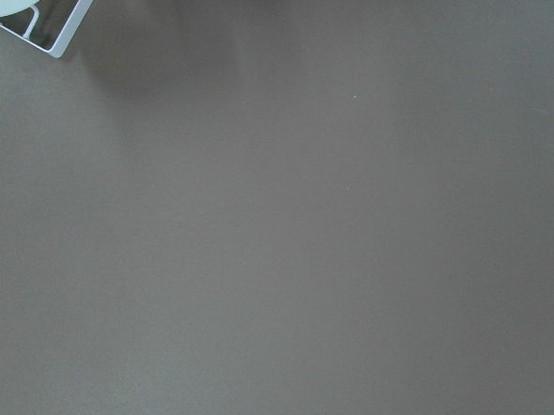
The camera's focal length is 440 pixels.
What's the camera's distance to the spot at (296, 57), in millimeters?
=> 352mm
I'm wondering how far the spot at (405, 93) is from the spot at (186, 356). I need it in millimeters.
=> 275mm
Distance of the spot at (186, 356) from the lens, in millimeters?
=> 355mm
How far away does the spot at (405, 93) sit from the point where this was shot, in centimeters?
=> 34.8cm
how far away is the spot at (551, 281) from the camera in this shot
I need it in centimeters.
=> 34.2cm
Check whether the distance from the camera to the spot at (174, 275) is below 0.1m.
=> No
